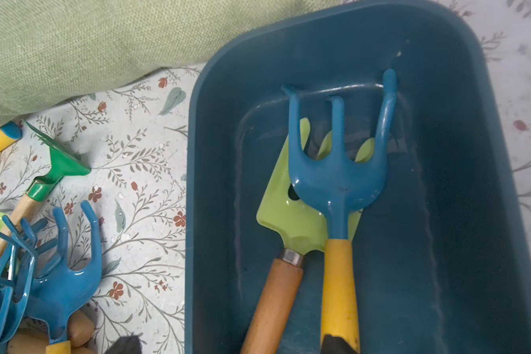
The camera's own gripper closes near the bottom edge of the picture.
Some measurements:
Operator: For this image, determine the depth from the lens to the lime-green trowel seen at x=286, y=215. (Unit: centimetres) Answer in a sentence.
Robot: Its depth is about 20.2 cm.
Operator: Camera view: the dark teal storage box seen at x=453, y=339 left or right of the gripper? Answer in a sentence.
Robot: The answer is right.
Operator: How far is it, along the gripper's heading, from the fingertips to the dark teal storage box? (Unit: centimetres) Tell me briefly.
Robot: 4.7 cm in the pointing direction.
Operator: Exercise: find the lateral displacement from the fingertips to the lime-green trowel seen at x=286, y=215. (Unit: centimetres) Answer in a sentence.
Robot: I'd say 4.2 cm right.
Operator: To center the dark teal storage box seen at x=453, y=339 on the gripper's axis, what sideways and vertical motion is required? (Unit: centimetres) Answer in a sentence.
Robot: Move 13.4 cm right and 5.3 cm down.
